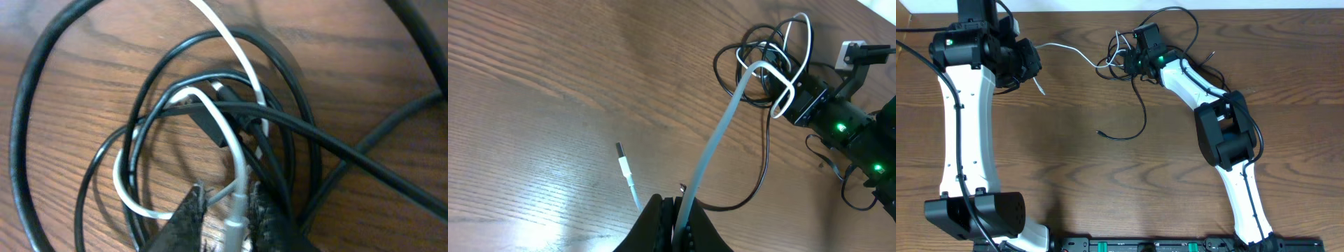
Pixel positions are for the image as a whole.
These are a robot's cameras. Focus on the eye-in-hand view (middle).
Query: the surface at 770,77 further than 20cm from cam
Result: Yes
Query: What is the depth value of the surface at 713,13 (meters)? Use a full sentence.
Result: The estimated depth of the surface at 713,13 from the camera is 0.364m.
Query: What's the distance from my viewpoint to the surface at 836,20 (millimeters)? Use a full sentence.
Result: The estimated depth of the surface at 836,20 from the camera is 437mm.
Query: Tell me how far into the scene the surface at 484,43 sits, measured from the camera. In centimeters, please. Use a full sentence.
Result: The surface at 484,43 has a depth from the camera of 28.1cm.
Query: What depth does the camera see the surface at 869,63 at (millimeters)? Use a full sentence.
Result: The surface at 869,63 sits 285mm from the camera.
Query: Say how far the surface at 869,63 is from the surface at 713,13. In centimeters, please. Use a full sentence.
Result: The segment joining the surface at 869,63 and the surface at 713,13 has a length of 22.4cm.
